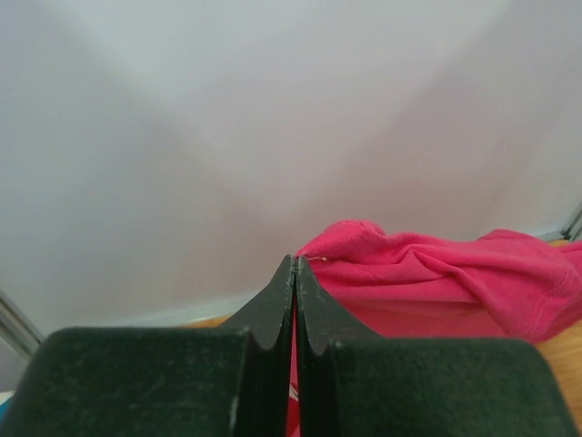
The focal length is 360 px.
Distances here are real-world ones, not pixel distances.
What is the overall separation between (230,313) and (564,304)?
0.582 meters

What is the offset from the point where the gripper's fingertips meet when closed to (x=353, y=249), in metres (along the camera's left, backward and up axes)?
(-0.027, -0.016, 0.007)

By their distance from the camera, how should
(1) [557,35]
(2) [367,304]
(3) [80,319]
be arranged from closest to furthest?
(2) [367,304]
(1) [557,35]
(3) [80,319]

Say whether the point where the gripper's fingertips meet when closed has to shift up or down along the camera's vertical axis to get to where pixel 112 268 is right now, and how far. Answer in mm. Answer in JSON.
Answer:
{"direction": "down", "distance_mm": 56}

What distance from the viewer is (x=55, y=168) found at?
1.467 ft

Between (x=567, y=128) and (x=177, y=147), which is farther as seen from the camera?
(x=567, y=128)

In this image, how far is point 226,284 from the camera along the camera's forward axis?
670 mm

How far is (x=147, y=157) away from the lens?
1.546 ft

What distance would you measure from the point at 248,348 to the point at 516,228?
92.6 centimetres

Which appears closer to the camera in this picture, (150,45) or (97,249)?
(150,45)

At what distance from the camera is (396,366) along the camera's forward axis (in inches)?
1.23

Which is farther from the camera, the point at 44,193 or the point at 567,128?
the point at 567,128

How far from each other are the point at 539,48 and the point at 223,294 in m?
0.663

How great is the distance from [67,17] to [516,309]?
0.468 meters

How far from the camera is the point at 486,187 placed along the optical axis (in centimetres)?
69.1

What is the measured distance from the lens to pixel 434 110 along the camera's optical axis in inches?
21.41

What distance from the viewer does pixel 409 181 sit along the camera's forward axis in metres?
0.625

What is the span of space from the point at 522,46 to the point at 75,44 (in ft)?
1.927

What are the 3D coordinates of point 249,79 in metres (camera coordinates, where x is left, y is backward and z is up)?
(0.059, -0.442, 0.177)

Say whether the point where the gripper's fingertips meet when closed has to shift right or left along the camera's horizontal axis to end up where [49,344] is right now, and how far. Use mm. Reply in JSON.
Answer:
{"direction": "left", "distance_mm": 23}

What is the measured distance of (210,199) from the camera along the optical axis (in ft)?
1.772

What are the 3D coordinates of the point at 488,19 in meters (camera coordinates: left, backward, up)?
(-0.259, -0.474, 0.272)

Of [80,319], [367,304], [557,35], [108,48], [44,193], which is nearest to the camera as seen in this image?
[367,304]

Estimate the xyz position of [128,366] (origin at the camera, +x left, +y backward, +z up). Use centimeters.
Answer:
(1.5, -3.1, -1.3)

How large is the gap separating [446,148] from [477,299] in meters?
0.462

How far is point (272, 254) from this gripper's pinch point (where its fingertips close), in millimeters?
503

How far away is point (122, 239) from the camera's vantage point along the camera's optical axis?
1.783 ft
